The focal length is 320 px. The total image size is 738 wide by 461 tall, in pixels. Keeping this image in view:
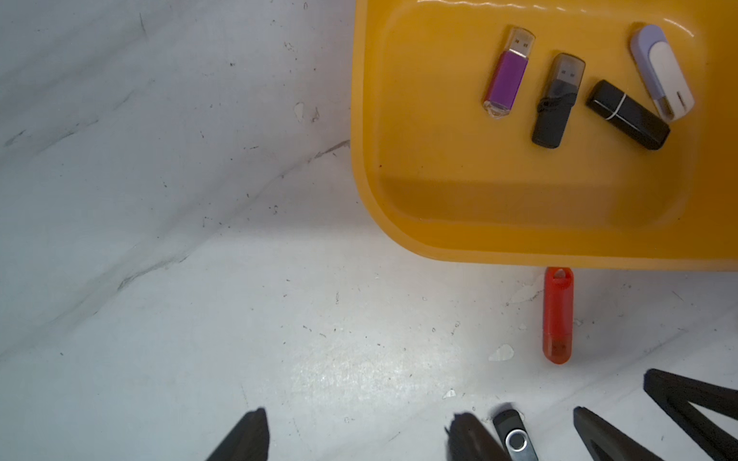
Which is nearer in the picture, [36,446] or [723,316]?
[36,446]

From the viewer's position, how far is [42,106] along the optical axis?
0.670ft

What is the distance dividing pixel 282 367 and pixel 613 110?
0.880 feet

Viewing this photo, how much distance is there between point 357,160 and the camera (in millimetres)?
152

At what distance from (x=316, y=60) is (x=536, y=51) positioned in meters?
0.142

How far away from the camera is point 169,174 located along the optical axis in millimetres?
210

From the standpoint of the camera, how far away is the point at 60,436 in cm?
21.0

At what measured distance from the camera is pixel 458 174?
21.7 cm

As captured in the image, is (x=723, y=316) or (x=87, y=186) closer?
(x=87, y=186)

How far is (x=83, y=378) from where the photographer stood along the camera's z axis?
0.690ft

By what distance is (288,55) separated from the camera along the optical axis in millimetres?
212

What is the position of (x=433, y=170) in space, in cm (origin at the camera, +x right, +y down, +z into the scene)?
(4.2, -3.6, 21.6)

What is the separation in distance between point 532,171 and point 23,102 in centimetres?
32.9

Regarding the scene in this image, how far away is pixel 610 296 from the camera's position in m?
0.229

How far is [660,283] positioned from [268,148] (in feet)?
0.937

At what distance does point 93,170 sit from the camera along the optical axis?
207mm

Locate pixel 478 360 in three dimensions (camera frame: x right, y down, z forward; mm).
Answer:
(77, 86, 225)

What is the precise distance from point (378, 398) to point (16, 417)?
246 mm

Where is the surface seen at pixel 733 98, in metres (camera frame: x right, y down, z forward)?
(0.239, -0.080, 0.220)

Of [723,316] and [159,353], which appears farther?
[723,316]

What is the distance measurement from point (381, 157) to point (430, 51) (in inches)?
2.77
